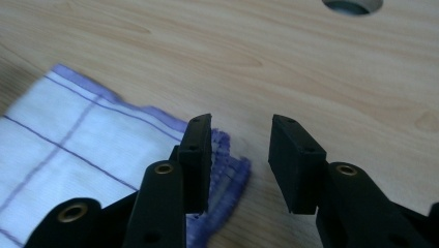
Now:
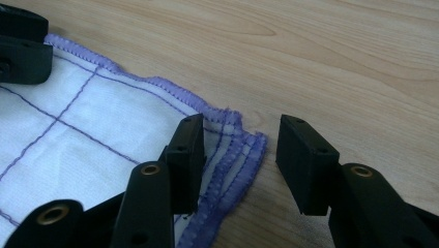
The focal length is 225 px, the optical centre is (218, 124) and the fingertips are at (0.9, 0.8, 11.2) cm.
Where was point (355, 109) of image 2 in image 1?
[333, 135]
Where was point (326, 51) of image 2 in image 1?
[308, 80]
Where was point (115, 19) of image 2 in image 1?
[116, 51]
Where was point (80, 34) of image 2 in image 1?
[84, 65]
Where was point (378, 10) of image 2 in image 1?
[355, 43]
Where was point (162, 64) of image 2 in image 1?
[157, 93]
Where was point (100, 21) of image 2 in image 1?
[103, 53]
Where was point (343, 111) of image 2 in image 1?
[321, 137]
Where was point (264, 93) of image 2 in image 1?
[250, 121]
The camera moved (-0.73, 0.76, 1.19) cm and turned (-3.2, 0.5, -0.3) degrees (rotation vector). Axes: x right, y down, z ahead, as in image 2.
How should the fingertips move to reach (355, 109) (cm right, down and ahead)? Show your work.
Same point in image 1: (333, 135)
Lens distortion: small
With the camera's turn undone = (333, 135) rotated by (3.2, -0.5, 0.3) degrees = (330, 123)
Parallax in x = 330 − 355 = -25 px
Pixels from centre = 330 − 218 = 112 px
Depth = (focal length × move right − pixels from centre × move ahead) ÷ parallax = (225 × (-0.73) − 112 × 1.19) ÷ (-25) = (-164.25 − 133.28) ÷ (-25) = -297.53 ÷ (-25) = 11.9 cm
Right of the camera = (x − centre x) × depth ÷ focal length = (355 − 218) × 11.9 ÷ 225 = 7.2 cm
Down from the camera = (y − centre y) × depth ÷ focal length = (109 − 124) × 11.9 ÷ 225 = -0.8 cm
Offset = (right, down, depth) − fingertips = (7.2, -0.8, 11.9) − (0.9, 0.8, 11.2) = (6.3, -1.6, 0.7) cm
Would the fingertips close on that exact spot? no
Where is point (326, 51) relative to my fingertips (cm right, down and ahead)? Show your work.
Same point in image 1: (308, 80)
Lens distortion: small
With the camera's turn undone = (308, 80) rotated by (3.2, -0.5, 0.3) degrees = (307, 67)
Parallax in x = 307 − 326 = -19 px
Pixels from centre = 307 − 218 = 89 px
Depth = (focal length × move right − pixels from centre × move ahead) ÷ parallax = (225 × (-0.73) − 89 × 1.19) ÷ (-19) = (-164.25 − 105.91) ÷ (-19) = -270.16 ÷ (-19) = 14.2 cm
Right of the camera = (x − centre x) × depth ÷ focal length = (326 − 218) × 14.2 ÷ 225 = 6.8 cm
Down from the camera = (y − centre y) × depth ÷ focal length = (51 − 124) × 14.2 ÷ 225 = -4.6 cm
Offset = (right, down, depth) − fingertips = (6.8, -4.6, 14.2) − (0.9, 0.8, 11.2) = (5.9, -5.4, 3.0) cm
Would the fingertips close on that exact spot? no
